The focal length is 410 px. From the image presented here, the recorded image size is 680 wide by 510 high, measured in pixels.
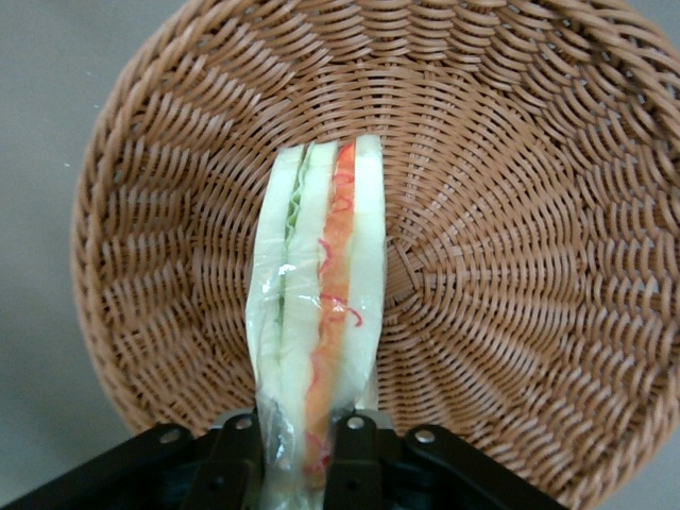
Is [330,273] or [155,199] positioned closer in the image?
[330,273]

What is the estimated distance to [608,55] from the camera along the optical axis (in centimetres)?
16.3

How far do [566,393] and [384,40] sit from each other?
8.01 inches

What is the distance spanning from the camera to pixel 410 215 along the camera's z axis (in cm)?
21.7

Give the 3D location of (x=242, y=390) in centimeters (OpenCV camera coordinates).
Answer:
(-5.9, 7.7, 24.3)

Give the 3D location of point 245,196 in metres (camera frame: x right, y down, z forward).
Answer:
(-0.053, -0.035, 0.224)

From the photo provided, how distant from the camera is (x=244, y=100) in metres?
0.204

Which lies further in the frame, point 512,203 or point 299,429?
point 512,203

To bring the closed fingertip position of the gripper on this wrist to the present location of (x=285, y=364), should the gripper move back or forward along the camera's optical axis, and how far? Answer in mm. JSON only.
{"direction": "back", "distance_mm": 31}

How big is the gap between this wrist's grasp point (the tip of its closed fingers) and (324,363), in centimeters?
3.7

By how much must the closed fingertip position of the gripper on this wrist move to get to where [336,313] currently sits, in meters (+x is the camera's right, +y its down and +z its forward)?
(0.010, -0.034, -0.024)

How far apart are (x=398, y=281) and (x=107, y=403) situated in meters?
0.208

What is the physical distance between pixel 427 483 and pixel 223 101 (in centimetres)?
18.2

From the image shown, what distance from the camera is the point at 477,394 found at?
0.233 m

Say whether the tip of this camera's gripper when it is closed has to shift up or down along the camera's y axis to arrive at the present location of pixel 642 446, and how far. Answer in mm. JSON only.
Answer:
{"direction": "down", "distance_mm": 31}

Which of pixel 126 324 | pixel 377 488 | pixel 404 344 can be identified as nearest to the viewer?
pixel 377 488

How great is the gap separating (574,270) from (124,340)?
0.233 meters

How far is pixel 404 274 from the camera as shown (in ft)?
0.731

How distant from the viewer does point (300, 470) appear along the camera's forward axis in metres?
0.120

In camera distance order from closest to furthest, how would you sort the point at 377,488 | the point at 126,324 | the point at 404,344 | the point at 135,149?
the point at 377,488 → the point at 135,149 → the point at 126,324 → the point at 404,344

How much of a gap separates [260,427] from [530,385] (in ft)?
0.561

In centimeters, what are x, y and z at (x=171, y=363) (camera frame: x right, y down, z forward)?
(-9.3, 5.6, 22.3)

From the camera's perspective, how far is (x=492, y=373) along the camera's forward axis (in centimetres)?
23.1

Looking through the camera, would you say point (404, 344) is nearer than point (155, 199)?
No

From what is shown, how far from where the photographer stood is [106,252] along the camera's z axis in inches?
7.68

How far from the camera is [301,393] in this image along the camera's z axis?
12.8 cm

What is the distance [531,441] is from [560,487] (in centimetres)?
2.4
